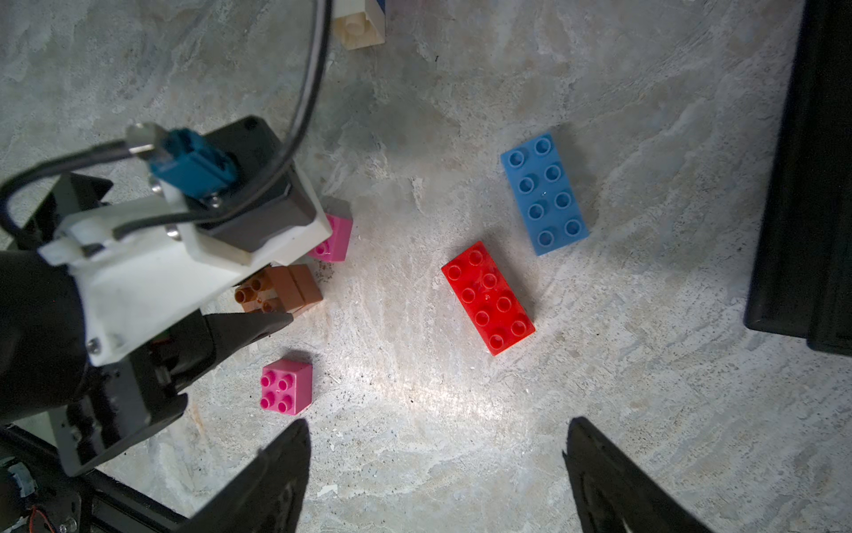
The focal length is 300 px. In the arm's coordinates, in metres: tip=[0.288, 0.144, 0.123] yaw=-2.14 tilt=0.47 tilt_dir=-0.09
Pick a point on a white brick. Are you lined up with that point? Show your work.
White brick: at (359, 24)
Going straight down, the gripper lands at: (474, 331)
Offset right in the picture ≈ -0.077 m
Offset up in the picture ≈ 0.191 m
Picture right, in the arm's axes = (cos(yaw), sin(yaw)) = (cos(-2.14), sin(-2.14)) = (-0.539, -0.842)
Picture up, in the arm's axes = (-sin(yaw), cos(yaw)) = (0.842, -0.539)
Move = offset right × picture right + offset up × picture up = -0.077 × (-0.539, -0.842) + 0.191 × (0.842, -0.539) = (0.202, -0.038) m
New position = tip + move = (0.288, 0.144) + (0.202, -0.038) = (0.490, 0.106) m
Length of the move = √(0.202² + (-0.038)²) = 0.206 m
Lined up (within 0.02 m)? 0.206 ≥ 0.02, so no
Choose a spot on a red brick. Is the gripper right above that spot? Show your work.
Red brick: at (487, 296)
Going straight down, the gripper lands at: (474, 331)
Offset right in the picture ≈ 0.009 m
Offset up in the picture ≈ 0.026 m
Picture right, in the arm's axes = (cos(yaw), sin(yaw)) = (cos(-2.14), sin(-2.14)) = (-0.539, -0.842)
Picture up, in the arm's axes = (-sin(yaw), cos(yaw)) = (0.842, -0.539)
Move = offset right × picture right + offset up × picture up = 0.009 × (-0.539, -0.842) + 0.026 × (0.842, -0.539) = (0.017, -0.022) m
New position = tip + move = (0.288, 0.144) + (0.017, -0.022) = (0.305, 0.122) m
Length of the move = √(0.017² + (-0.022)²) = 0.028 m
Lined up (within 0.02 m)? 0.028 ≥ 0.02, so no
